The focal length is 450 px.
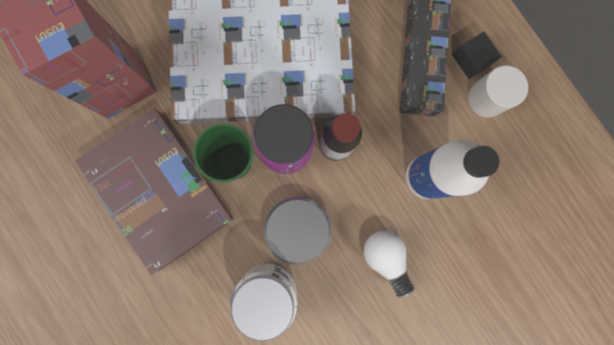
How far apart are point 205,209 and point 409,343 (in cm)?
31.5

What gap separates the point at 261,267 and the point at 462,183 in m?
0.253

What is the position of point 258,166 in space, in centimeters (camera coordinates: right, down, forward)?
(-6.5, -0.8, 59.5)

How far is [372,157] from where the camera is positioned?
1.970 feet

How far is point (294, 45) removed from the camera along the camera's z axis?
58.4 cm

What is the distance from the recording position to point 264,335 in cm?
47.4

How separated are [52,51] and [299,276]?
375mm

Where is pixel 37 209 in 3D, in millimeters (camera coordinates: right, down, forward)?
(-351, 49, 582)

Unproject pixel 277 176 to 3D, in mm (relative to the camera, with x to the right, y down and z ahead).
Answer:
(-39, 6, 595)

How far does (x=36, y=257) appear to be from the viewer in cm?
57.6

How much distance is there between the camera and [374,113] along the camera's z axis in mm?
606

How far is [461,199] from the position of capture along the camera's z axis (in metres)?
0.599

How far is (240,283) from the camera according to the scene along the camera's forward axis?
497 mm

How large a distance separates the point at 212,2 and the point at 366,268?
40.4cm

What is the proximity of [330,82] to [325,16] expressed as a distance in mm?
90

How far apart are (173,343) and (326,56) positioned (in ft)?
1.375

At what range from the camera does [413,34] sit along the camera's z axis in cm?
58.0

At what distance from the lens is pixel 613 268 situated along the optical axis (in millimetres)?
596

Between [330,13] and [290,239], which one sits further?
[330,13]

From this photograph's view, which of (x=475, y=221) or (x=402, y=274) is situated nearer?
(x=402, y=274)
